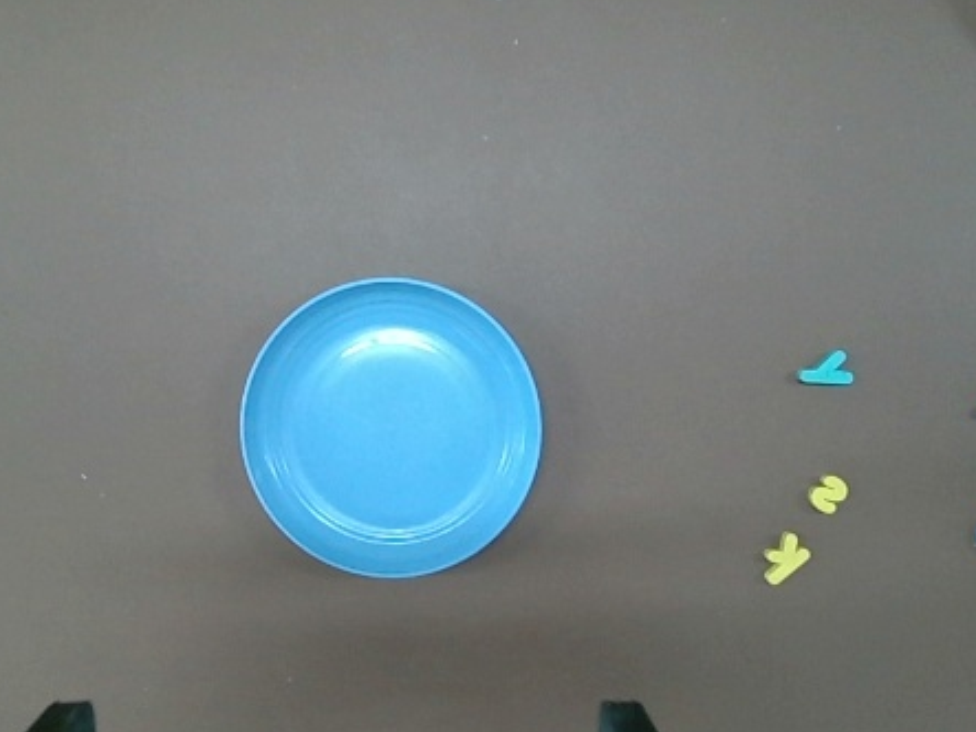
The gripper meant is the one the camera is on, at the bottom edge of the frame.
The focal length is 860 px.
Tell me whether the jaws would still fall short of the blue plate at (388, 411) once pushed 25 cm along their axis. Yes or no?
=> Yes
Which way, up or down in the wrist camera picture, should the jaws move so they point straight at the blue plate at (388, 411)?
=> up
